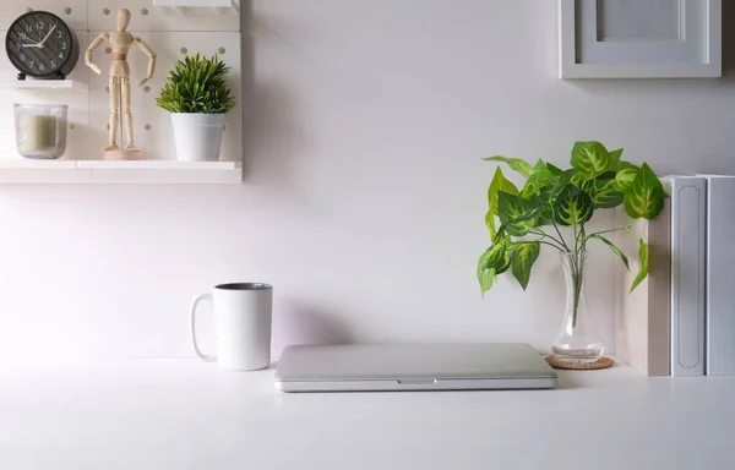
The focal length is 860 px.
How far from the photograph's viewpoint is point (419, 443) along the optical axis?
3.09 feet

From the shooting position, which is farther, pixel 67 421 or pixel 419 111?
pixel 419 111

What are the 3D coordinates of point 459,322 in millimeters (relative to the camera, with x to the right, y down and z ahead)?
(152, 144, 1422)

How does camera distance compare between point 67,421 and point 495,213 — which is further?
point 495,213

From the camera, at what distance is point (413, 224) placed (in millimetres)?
1410

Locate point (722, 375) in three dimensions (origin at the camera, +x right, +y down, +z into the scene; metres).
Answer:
(0.52, 0.20, 1.26)

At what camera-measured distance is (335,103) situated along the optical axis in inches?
55.0

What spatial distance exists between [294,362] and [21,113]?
1.80 ft

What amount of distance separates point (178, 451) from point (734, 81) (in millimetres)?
1071

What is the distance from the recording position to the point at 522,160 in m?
1.35

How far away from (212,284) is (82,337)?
0.23 m

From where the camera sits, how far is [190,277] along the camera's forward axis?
1399 mm

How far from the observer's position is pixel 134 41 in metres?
1.32

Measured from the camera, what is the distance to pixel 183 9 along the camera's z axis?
133cm

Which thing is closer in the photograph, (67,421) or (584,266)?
(67,421)

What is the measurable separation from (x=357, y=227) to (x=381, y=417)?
435mm

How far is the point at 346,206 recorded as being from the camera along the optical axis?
1.41 metres

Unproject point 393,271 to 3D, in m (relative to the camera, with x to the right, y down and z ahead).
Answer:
(0.04, 0.06, 1.41)

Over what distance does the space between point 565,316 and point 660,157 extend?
0.32 metres

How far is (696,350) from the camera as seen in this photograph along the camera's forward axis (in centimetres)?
125

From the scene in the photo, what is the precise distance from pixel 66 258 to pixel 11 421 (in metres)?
0.41
